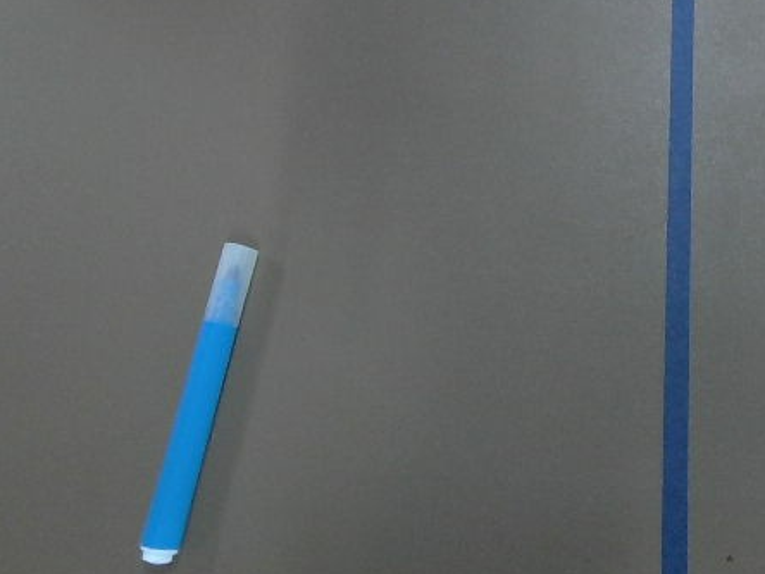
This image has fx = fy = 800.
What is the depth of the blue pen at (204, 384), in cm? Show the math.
Physical span: about 13.3 cm
Endpoints: (155, 564), (243, 247)
Apparent span = sqrt((243 - 155)^2 + (564 - 247)^2) = 329 px
Depth = focal length * physical span / apparent span = 800 * 13.3 / 329 = 32.3 cm
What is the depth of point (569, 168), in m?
0.358
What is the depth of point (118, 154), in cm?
38.1
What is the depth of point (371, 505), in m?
0.325
